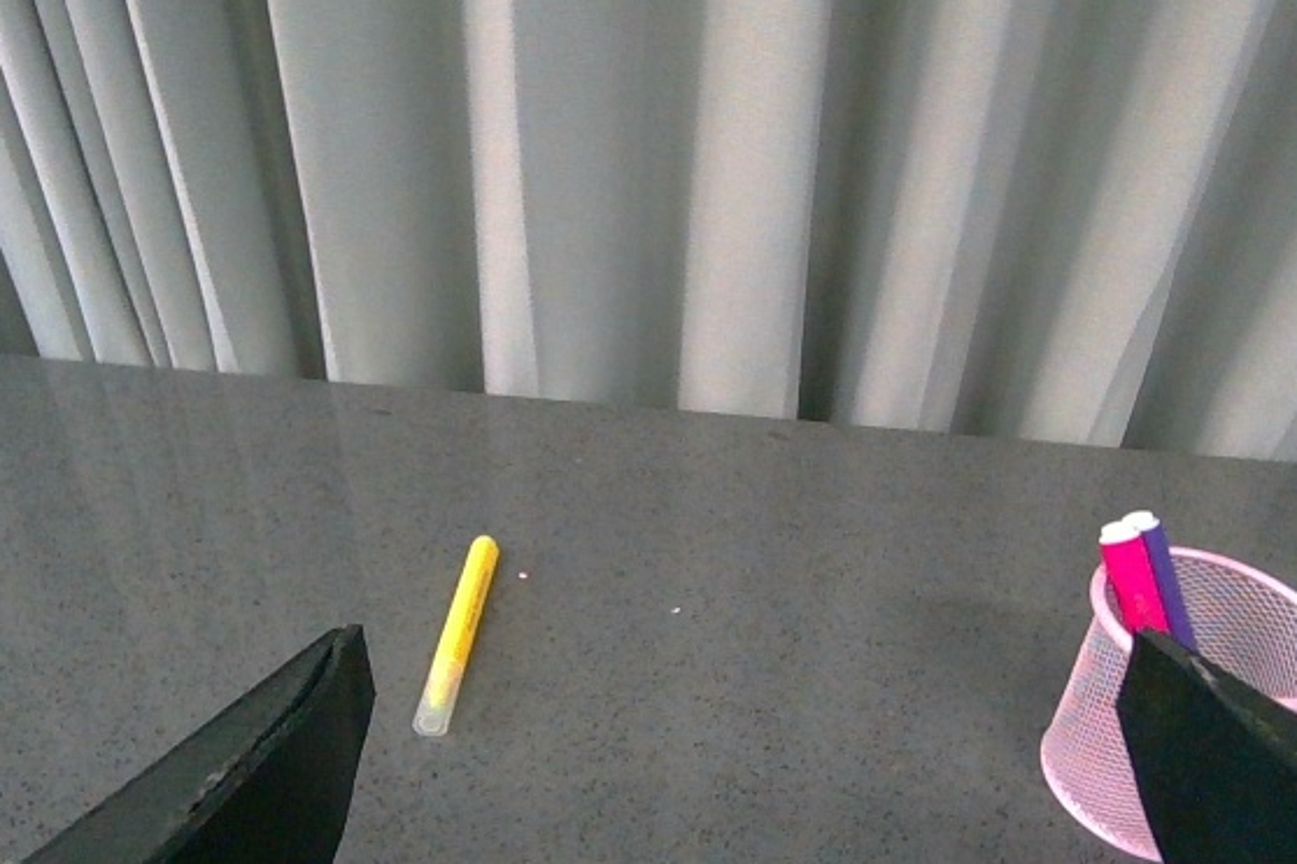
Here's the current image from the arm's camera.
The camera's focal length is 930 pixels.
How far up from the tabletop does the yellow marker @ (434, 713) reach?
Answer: It stands 16 millimeters high.
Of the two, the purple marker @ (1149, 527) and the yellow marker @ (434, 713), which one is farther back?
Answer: It's the yellow marker.
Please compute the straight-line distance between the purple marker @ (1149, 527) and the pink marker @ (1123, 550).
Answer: About 12 millimeters apart.
